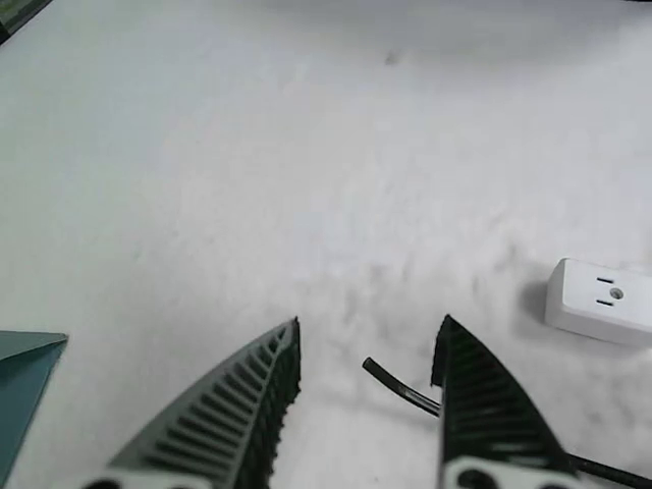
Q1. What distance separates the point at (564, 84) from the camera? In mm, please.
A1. ~321 mm

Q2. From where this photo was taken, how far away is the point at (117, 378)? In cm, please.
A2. ~23.1 cm

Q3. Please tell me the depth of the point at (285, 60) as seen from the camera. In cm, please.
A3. ~36.7 cm

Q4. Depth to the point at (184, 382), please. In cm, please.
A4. ~22.7 cm

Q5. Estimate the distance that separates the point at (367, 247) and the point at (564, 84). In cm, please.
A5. ~19.1 cm

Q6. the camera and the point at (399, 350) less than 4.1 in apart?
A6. No

